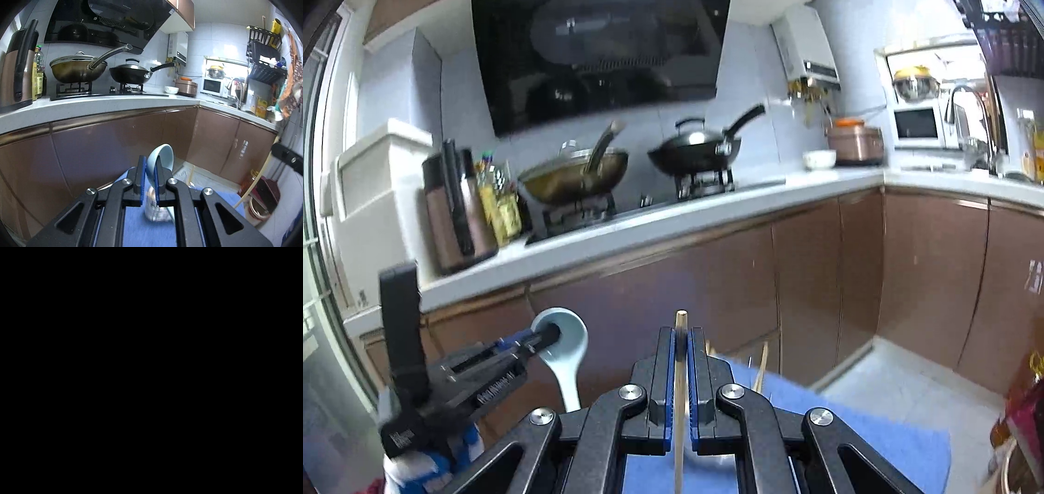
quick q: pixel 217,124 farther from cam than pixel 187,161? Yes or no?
No
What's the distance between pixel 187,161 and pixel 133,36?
Just about 142.4 centimeters.
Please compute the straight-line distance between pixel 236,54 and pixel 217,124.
It's about 116.3 centimeters.
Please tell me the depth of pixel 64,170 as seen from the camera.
29.7 centimeters or so.
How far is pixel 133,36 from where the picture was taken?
Its depth is about 76.7 centimeters.
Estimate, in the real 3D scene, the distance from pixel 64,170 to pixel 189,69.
189.1 centimeters
